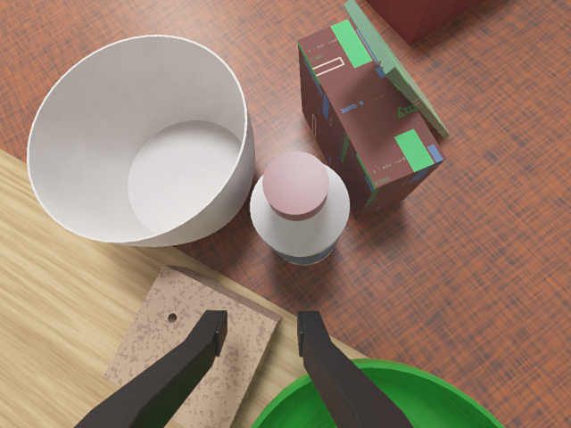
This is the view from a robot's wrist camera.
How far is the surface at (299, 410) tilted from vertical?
50°
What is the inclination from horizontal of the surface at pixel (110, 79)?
86°
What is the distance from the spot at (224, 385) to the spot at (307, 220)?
12.5 cm
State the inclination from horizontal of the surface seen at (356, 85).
0°
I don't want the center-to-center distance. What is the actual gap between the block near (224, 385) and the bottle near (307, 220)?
4.0 cm
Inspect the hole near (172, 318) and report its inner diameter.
0.6 cm
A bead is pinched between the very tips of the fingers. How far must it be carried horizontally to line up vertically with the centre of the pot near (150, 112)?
14.3 cm
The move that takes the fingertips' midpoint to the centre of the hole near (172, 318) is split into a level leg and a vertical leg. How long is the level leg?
6.9 cm
